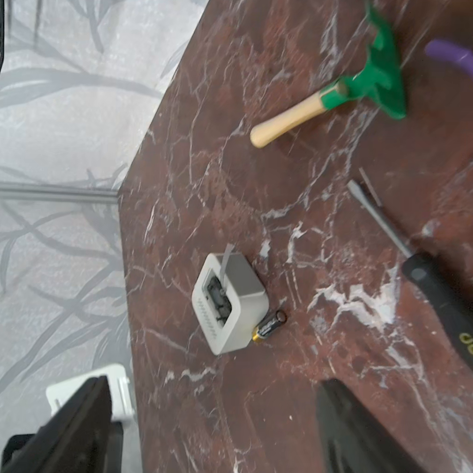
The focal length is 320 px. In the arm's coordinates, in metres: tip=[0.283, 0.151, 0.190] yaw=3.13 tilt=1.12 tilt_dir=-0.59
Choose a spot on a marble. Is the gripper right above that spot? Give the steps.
Marble: pixel (305, 146)
Where the gripper would land: (468, 317)
Error right in the image ≈ -0.134 m
Error up in the image ≈ 0.120 m
Image right, in the arm's axes = (cos(yaw), sin(yaw)) = (cos(3.13), sin(3.13)) = (-1.000, 0.012)
Image up, in the arm's axes = (-sin(yaw), cos(yaw)) = (-0.012, -1.000)
Move = error right · image right + error up · image up = -0.134 · (-1.000, 0.012) + 0.120 · (-0.012, -1.000) = (0.133, -0.122) m
Target = tip + move = (0.283, 0.151) + (0.133, -0.122) = (0.416, 0.029) m
Distance to move = √(0.133² + (-0.122)²) = 0.180 m
Lined up (within 0.02 m)? 0.180 ≥ 0.02, so no
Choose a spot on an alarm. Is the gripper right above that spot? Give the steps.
Alarm: pixel (230, 304)
Where the gripper would land: (468, 317)
Error right in the image ≈ -0.221 m
Error up in the image ≈ -0.036 m (as if seen from straight overhead; perspective puts the point's pixel above the landing spot)
Image right, in the arm's axes = (cos(yaw), sin(yaw)) = (cos(3.13), sin(3.13)) = (-1.000, 0.012)
Image up, in the arm's axes = (-sin(yaw), cos(yaw)) = (-0.012, -1.000)
Move = error right · image right + error up · image up = -0.221 · (-1.000, 0.012) + (-0.036) · (-0.012, -1.000) = (0.221, 0.033) m
Target = tip + move = (0.283, 0.151) + (0.221, 0.033) = (0.504, 0.184) m
Distance to move = √(0.221² + 0.033²) = 0.223 m
Lined up (within 0.02 m)? 0.223 ≥ 0.02, so no
